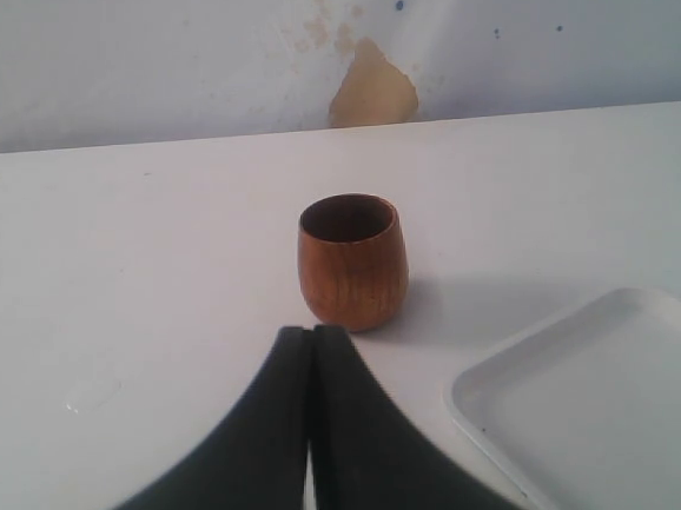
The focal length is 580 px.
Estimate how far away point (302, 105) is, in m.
0.728
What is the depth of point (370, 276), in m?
0.364
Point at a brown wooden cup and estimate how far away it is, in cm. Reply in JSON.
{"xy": [351, 260], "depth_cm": 35.9}
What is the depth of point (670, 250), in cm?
43.3
